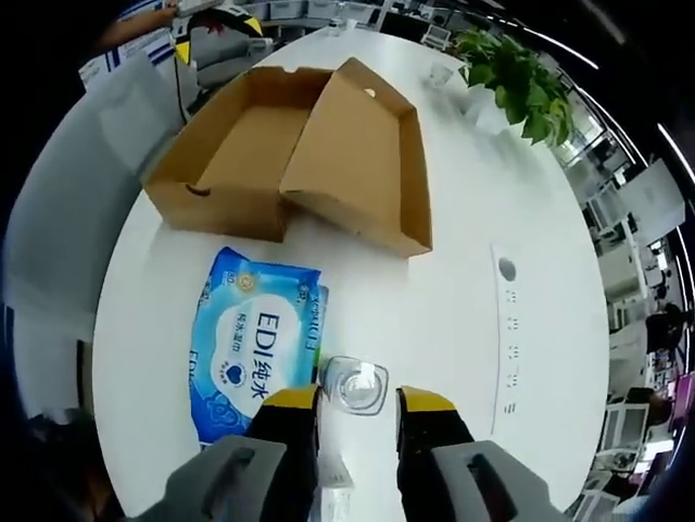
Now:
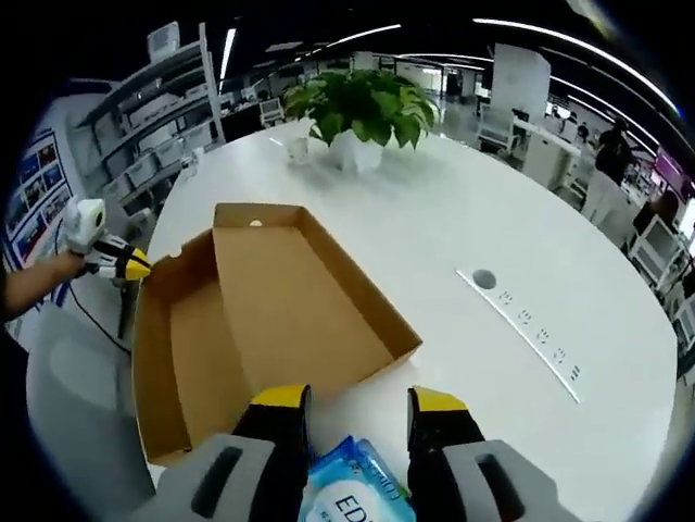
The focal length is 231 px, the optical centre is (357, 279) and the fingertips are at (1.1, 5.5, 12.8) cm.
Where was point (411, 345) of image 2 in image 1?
[422, 240]
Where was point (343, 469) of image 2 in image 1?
[292, 289]
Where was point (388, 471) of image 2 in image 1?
[321, 326]
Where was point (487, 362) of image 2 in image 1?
[461, 321]
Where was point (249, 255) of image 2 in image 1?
[349, 109]
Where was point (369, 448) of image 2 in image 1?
[324, 296]
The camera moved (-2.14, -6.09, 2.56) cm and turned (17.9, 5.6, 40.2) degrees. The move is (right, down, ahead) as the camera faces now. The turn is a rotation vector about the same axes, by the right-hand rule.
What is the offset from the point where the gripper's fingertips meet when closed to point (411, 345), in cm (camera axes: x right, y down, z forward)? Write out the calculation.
Same point in image 1: (422, 240)
Lens distortion: too large to triangulate
Depth by eye ~ 22.4 cm
Right of the camera ~ 5.5 cm
Down from the camera ~ 6.8 cm
Offset = (right, down, depth) - fingertips = (5.5, 6.8, 22.4) - (1.1, 5.5, 12.8) = (4.4, 1.3, 9.6) cm
Would the fingertips close on that exact spot? no
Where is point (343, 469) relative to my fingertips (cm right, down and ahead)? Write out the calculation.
Same point in image 1: (292, 289)
Lens distortion: too large to triangulate
Depth by eye ~ 14.9 cm
Right of the camera ~ -1.2 cm
Down from the camera ~ 16.5 cm
Offset = (right, down, depth) - fingertips = (-1.2, 16.5, 14.9) - (1.1, 5.5, 12.8) = (-2.3, 11.0, 2.1) cm
Would the fingertips close on that exact spot? no
